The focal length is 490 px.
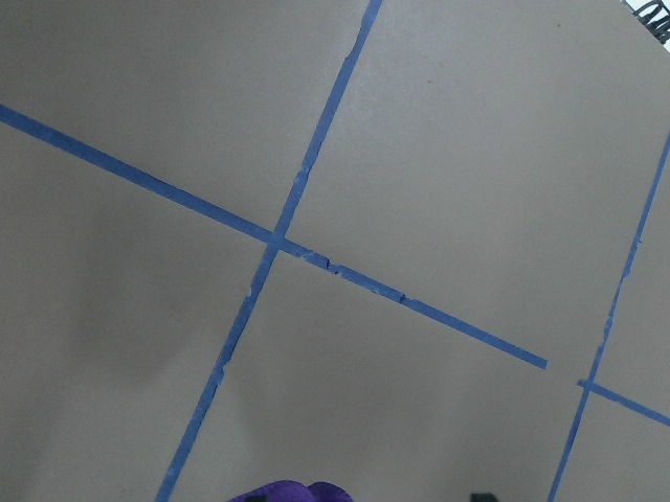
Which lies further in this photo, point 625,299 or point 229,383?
point 625,299

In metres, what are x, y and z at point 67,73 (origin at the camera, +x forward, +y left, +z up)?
(0.316, 0.175, 0.118)

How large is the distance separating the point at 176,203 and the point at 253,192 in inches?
2.26

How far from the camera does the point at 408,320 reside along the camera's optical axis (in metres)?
0.43

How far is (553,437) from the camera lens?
1.701ft

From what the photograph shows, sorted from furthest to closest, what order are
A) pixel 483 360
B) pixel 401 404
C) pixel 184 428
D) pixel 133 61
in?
pixel 483 360
pixel 401 404
pixel 184 428
pixel 133 61

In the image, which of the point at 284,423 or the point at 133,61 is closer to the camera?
the point at 133,61

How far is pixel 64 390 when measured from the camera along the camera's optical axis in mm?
323

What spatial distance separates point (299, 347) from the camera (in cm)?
39.2

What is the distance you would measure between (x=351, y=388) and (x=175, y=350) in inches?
5.90

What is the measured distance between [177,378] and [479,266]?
28.8 centimetres

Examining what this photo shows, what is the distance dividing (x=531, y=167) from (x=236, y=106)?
0.30m

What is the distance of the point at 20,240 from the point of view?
30.9 centimetres

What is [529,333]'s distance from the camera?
0.50 metres

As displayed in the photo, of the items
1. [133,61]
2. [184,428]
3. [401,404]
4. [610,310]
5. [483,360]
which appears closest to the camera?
[133,61]

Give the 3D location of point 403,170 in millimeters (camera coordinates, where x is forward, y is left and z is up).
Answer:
(427, -60, 73)

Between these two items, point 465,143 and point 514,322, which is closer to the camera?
point 465,143

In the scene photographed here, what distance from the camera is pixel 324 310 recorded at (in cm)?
40.0

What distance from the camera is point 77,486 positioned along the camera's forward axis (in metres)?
0.33

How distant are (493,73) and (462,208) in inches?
5.28

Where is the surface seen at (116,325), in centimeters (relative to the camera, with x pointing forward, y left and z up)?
(33.4, 15.0, -4.9)

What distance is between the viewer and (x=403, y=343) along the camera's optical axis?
434 millimetres

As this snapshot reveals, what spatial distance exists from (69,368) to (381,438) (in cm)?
25.6
